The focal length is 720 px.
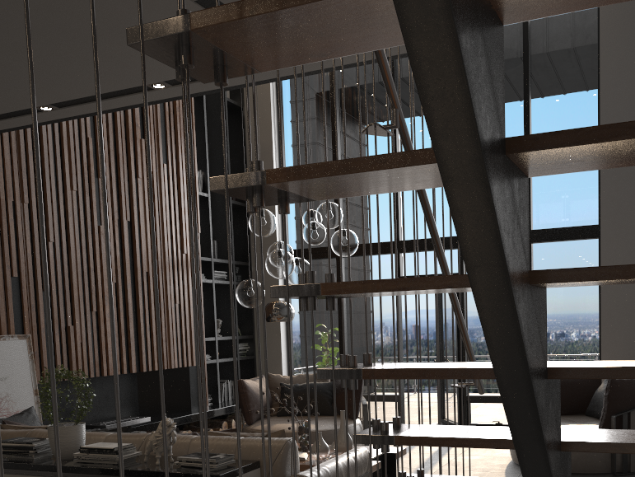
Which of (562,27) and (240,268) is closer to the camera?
(562,27)

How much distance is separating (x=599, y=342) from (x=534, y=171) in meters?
7.66

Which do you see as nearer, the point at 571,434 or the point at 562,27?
the point at 571,434

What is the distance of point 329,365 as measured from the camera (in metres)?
10.1

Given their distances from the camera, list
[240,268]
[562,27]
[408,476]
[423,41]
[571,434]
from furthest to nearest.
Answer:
[240,268] > [562,27] > [408,476] > [571,434] > [423,41]

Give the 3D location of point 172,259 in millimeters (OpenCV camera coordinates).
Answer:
(-1677, 252, 8568)

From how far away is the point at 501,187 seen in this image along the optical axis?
4.22 feet

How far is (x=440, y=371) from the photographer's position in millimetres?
1825

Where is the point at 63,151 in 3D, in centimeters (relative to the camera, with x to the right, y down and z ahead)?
(-239, -78, 723)

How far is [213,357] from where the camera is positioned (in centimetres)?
942

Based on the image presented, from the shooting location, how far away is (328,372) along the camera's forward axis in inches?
77.3

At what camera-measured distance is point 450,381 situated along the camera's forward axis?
9.64m

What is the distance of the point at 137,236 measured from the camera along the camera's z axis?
7997 millimetres

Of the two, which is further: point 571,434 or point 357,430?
point 357,430

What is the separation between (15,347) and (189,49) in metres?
5.63

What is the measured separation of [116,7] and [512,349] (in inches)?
84.5

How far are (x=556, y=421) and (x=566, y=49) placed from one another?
810cm

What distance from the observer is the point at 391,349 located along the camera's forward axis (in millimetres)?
9679

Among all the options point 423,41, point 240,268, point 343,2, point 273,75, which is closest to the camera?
point 423,41

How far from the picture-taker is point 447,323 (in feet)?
32.1

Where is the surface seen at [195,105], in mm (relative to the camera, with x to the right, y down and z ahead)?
(-1545, -1651, 9829)

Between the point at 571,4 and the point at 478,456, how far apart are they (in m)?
6.66

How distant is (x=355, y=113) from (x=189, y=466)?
7.15m
